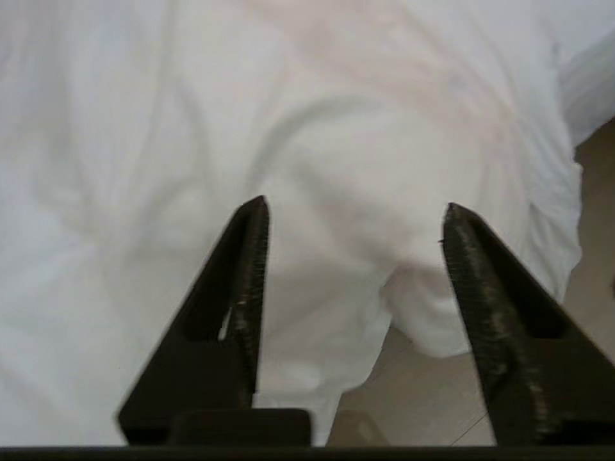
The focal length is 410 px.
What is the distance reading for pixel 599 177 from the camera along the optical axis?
910mm

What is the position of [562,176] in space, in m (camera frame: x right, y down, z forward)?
(0.234, -0.050, 0.365)

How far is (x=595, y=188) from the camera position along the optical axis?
2.966 feet

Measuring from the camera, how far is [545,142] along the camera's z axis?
1.140 ft

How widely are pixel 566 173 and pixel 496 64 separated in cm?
12.2

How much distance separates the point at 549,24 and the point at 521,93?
0.286ft

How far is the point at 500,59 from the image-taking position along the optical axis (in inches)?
13.21

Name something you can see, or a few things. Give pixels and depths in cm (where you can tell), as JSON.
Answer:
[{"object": "floor", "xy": [606, 193], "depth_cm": 89.7}, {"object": "duvet", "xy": [363, 161]}]

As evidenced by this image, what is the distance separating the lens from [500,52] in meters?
0.340

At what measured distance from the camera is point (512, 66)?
1.115 ft

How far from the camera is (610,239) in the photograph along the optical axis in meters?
0.865

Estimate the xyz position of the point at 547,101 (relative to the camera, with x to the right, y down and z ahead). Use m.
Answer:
(0.205, -0.110, 0.342)

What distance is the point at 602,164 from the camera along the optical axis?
0.917m
